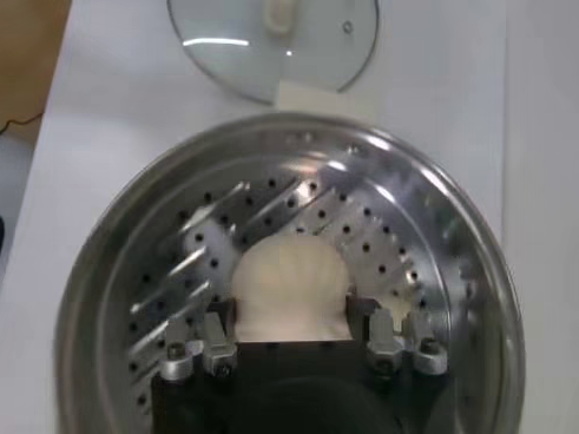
> So how far away from us is the spot at pixel x=512, y=144 in this picture?
about 53.6 cm
> Estimate how far from the lens the spot at pixel x=323, y=33 is.
about 52.1 cm
> Is the camera closer to the spot at pixel x=452, y=225 than to the spot at pixel x=500, y=228? True or false?
true
> What is the direct line distance between the spot at pixel x=328, y=39 and the spot at pixel x=386, y=270?
about 34.3 cm
> Depth reading at the spot at pixel x=386, y=270?
about 32.8 cm
